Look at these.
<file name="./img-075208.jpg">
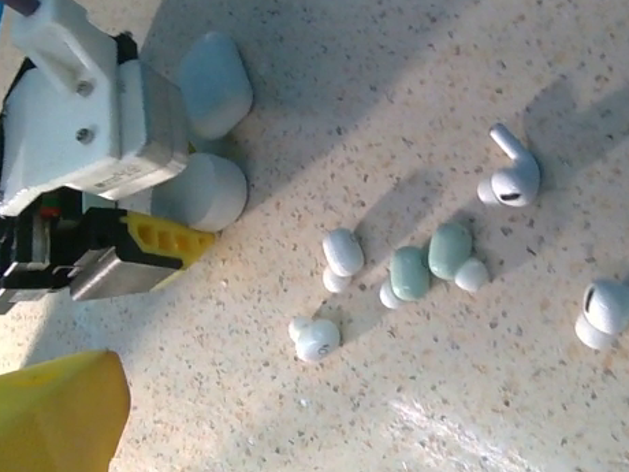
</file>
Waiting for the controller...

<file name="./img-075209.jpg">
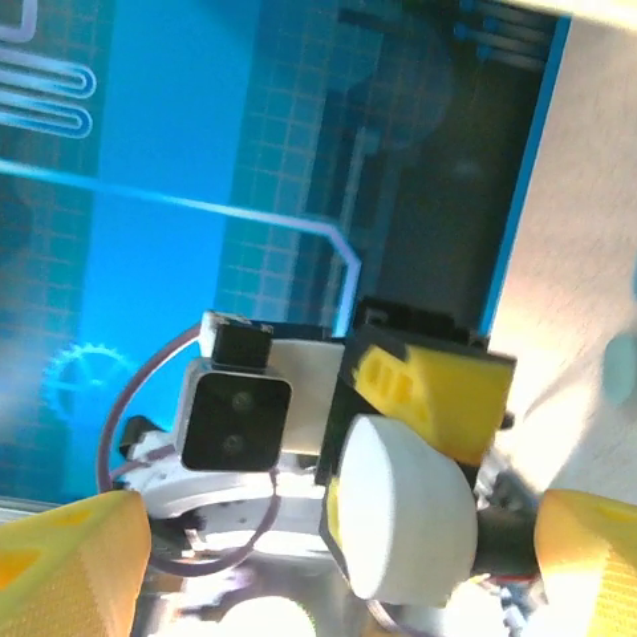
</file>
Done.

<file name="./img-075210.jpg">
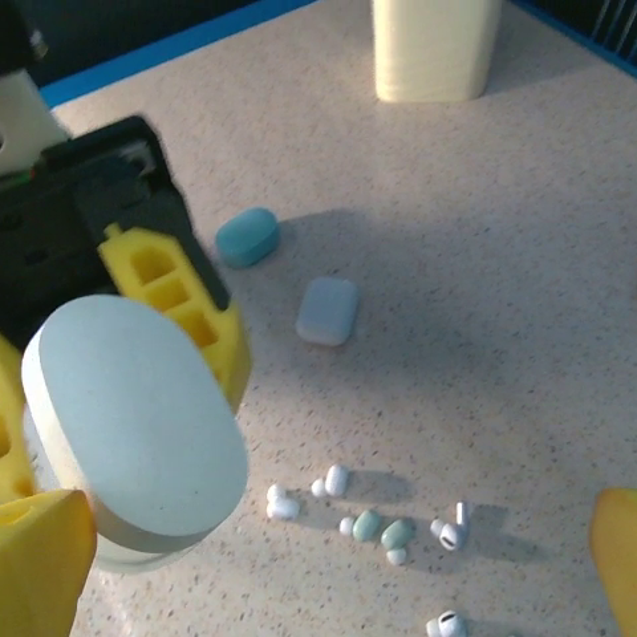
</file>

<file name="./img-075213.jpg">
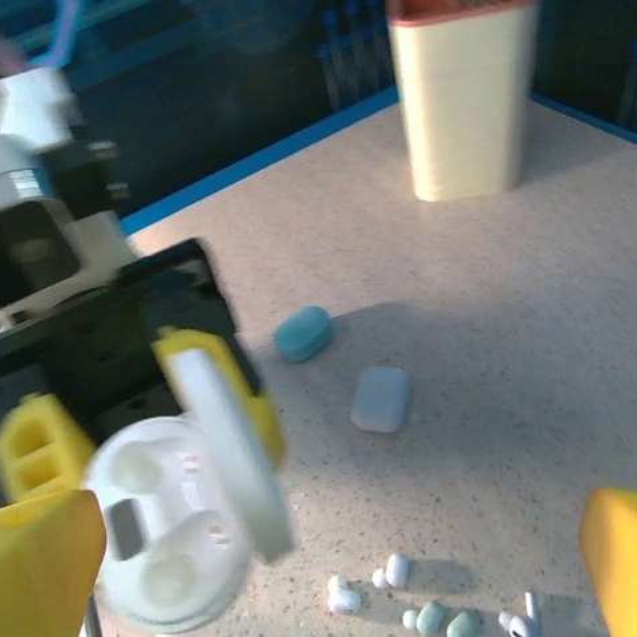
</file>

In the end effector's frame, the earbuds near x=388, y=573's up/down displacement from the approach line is 230 mm down.
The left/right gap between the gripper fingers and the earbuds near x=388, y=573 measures 34 mm to the right.
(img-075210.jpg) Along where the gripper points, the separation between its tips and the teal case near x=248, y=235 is 369 mm.
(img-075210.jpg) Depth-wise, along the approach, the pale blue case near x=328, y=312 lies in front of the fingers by 305 mm.
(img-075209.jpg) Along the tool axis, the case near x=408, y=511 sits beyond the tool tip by 21 mm.
